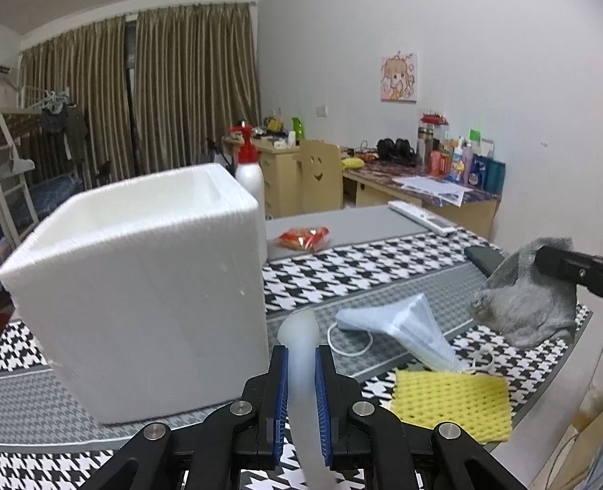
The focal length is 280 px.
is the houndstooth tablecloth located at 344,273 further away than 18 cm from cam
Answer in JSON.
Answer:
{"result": true}
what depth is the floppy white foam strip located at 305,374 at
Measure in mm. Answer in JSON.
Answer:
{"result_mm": 109}
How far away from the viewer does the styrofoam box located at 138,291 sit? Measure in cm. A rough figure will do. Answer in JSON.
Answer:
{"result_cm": 14}
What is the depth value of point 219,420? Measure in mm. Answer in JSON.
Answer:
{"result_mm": 67}
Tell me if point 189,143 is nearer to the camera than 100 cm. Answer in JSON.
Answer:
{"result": false}
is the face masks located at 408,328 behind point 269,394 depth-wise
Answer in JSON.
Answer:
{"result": true}
